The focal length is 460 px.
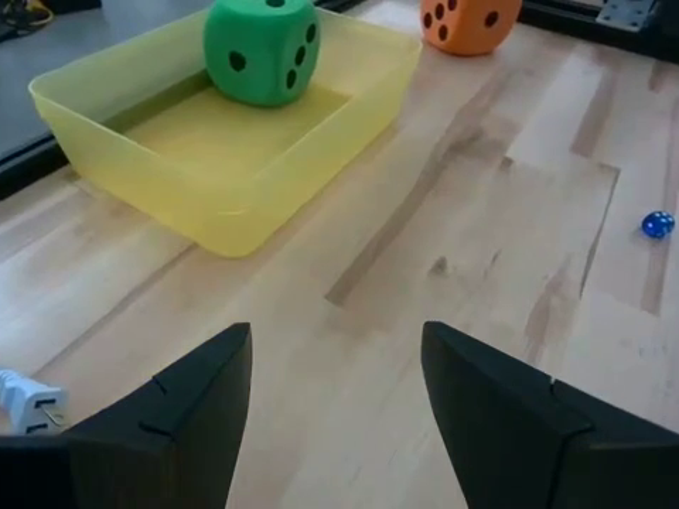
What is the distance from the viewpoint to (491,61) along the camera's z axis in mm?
534

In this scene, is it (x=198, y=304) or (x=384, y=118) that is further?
(x=384, y=118)

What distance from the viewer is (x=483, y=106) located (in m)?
0.459

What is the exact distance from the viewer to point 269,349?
0.811 feet

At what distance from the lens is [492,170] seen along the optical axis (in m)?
0.386

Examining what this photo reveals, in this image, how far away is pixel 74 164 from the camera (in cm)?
31.9

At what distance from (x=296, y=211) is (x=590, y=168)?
257 millimetres

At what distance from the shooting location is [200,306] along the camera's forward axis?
0.262m

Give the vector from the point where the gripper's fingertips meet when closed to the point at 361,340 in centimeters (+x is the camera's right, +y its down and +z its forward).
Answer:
(1.1, 2.8, 14.9)

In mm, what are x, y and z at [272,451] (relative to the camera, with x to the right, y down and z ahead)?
(-32, 92, 211)

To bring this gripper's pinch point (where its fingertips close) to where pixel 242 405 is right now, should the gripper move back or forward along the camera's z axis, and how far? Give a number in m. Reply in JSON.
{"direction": "back", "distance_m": 0.018}

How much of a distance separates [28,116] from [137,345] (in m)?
2.099

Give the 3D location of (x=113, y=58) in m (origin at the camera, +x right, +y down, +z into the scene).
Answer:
(-0.172, -0.150, 0.335)

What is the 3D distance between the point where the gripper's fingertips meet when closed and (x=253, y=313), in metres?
0.161

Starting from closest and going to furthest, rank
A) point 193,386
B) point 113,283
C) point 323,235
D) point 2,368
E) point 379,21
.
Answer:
point 193,386
point 2,368
point 113,283
point 323,235
point 379,21

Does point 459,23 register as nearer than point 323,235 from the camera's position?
No

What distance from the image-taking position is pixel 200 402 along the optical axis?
0.213 ft

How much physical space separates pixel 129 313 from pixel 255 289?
7.4 cm

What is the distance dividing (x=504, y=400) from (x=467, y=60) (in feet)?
1.742

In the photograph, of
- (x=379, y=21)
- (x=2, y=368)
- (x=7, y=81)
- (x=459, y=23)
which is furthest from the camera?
(x=7, y=81)

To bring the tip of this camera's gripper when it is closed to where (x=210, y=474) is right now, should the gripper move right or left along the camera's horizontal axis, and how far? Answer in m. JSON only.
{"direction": "left", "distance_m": 0.021}

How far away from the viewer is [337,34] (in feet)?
1.370

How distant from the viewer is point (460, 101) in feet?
1.524

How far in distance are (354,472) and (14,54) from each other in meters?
2.801

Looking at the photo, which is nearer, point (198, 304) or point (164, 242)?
point (198, 304)

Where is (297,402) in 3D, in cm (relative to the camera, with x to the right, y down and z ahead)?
(-2.1, 7.4, 22.9)

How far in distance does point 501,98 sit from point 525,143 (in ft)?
0.267
